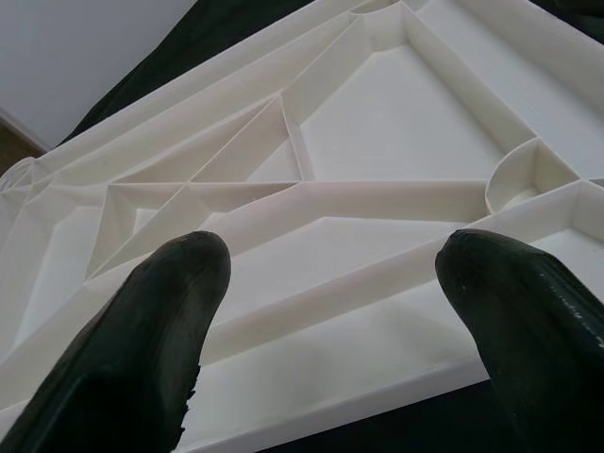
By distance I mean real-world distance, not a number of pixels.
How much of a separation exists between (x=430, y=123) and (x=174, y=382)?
0.747ft

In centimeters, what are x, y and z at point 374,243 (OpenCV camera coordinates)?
(3.8, 1.0, 21.3)

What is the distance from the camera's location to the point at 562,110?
0.21 m

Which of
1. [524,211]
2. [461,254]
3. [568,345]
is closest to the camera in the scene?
[568,345]

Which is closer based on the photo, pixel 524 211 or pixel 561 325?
pixel 561 325

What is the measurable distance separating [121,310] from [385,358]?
13.4 centimetres

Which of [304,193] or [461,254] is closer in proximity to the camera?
[461,254]

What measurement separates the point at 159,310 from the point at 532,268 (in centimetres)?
6.7

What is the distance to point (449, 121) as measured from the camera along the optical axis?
0.784ft

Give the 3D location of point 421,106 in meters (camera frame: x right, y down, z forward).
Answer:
(0.079, -0.083, 0.260)

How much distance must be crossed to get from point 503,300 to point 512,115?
0.519ft

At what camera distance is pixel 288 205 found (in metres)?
0.24

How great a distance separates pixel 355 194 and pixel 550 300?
0.533 feet

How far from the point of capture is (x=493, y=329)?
0.08 m

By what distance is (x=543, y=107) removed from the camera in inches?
8.37

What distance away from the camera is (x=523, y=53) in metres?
0.24

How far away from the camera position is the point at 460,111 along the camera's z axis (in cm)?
23.9

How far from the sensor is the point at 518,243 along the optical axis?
78 mm

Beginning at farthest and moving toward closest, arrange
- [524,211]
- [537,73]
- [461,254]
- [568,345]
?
[537,73], [524,211], [461,254], [568,345]

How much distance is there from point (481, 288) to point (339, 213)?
6.08 inches

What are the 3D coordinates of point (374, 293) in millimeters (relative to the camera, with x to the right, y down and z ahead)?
(33, 33, 187)

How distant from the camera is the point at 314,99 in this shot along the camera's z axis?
1.006 feet

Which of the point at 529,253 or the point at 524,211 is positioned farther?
the point at 524,211
